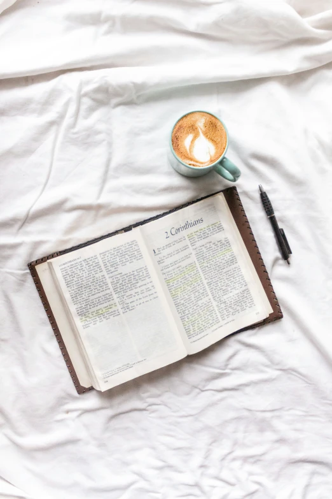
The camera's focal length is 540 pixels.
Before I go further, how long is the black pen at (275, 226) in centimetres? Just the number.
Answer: 13.8
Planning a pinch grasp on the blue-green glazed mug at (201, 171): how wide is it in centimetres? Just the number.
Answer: 9.3
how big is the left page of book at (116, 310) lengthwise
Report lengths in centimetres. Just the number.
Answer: 21.7
